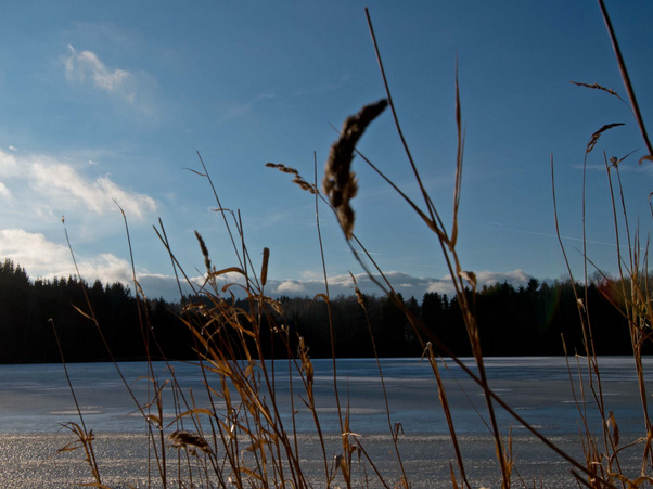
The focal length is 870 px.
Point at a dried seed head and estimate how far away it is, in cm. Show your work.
Pixel: (342, 164)
Edges: (340, 230), (367, 104)
Span in pixels = √((367 - 340)² + (230 - 104)²) = 129 px
Physical span ≈ 8.0 cm
Distance from the camera = focal length × physical span / span in pixels = 870 × 8.0 / 129 = 54.0 cm
